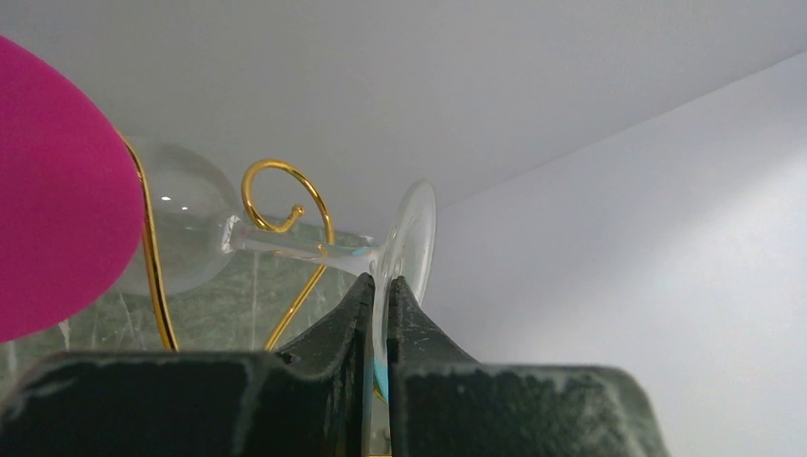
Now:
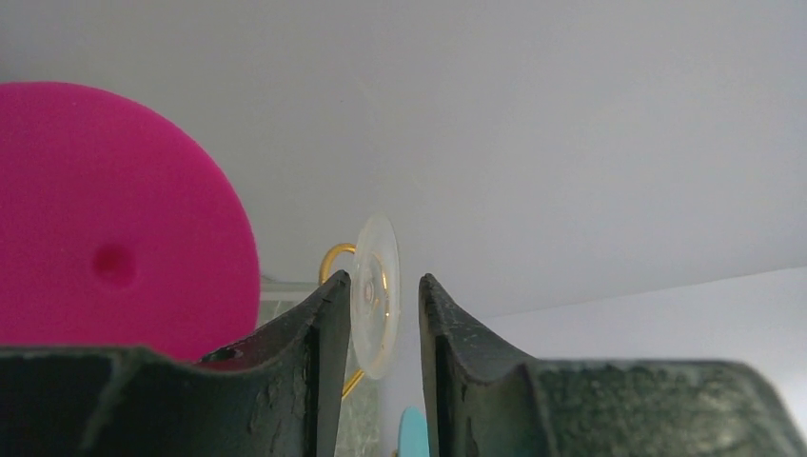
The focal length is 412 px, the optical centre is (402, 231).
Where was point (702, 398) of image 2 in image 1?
on the gripper
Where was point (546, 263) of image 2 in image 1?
[506, 126]
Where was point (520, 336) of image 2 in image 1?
[497, 206]
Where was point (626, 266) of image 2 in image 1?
[585, 111]
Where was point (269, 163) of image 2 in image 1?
[184, 83]
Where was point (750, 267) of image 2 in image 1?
[707, 84]
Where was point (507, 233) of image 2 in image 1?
[458, 104]
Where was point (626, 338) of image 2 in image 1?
[597, 183]
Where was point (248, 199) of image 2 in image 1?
[180, 129]
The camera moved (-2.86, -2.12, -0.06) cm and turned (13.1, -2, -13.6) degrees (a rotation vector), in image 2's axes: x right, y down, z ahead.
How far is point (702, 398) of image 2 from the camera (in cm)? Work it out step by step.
Match in image 1: it moves with the camera, so can't triangulate
Estimated depth ~ 3.2 cm
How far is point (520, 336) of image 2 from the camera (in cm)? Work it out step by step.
Match in image 1: (497, 206)
Lens distortion: small
Corrected for the turn = (497, 206) rotated by (-13.1, 2, 13.6) degrees = (506, 326)
Shift in x = 506 - 520 = -14 px
Pixels from centre = 506 - 402 = 104 px
Depth = (focal length * move right - pixels from centre * move ahead) / shift = (412 * (-2.86) - 104 * (-0.06)) / (-14) = (-1178.32 - (-6.24)) / (-14) = -1172.08 / (-14) = 83.7 cm
